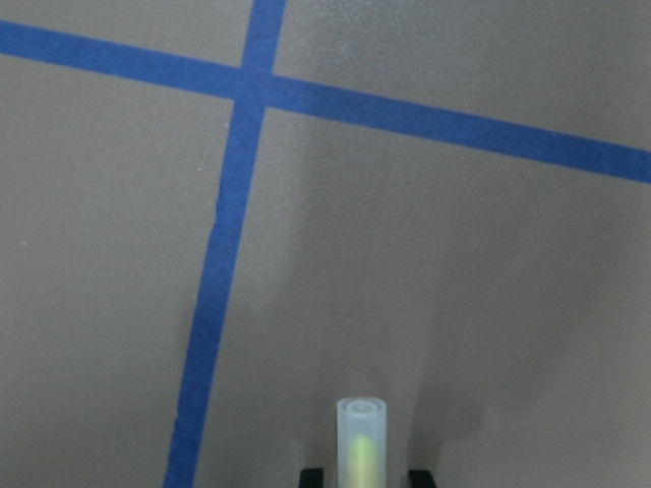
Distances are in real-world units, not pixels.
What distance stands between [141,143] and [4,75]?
1.92 inches

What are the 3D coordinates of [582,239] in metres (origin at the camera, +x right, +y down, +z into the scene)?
(0.085, -0.001, 0.154)

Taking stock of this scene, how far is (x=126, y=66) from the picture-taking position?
5.88 inches

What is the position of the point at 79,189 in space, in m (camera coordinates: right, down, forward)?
(-0.080, -0.017, 0.153)

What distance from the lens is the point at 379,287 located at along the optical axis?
15.6 centimetres

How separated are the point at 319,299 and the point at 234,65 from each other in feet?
0.26

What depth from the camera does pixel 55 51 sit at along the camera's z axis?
149 mm

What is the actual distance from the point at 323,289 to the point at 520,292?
6.5cm

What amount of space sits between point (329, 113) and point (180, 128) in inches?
1.89

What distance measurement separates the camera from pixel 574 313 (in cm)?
15.7

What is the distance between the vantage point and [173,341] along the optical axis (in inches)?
6.19

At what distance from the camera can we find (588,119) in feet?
0.50

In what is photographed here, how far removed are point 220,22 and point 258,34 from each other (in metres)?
0.01

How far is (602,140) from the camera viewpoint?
0.497 feet

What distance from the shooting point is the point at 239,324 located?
15.7 cm

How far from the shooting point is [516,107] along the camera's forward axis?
5.93 inches

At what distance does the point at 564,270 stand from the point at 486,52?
7.6 centimetres

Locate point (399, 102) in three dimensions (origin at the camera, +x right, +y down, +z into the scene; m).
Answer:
(0.023, -0.045, 0.150)
